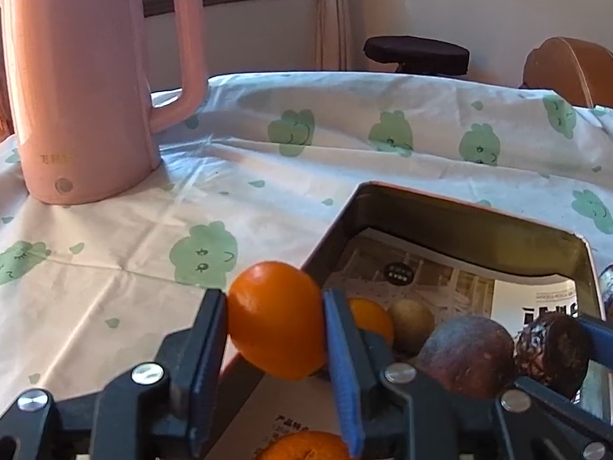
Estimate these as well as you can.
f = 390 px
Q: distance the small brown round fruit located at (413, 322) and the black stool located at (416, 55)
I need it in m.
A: 1.94
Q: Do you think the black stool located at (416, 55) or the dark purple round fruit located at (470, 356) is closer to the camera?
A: dark purple round fruit
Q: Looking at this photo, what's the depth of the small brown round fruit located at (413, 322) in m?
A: 0.17
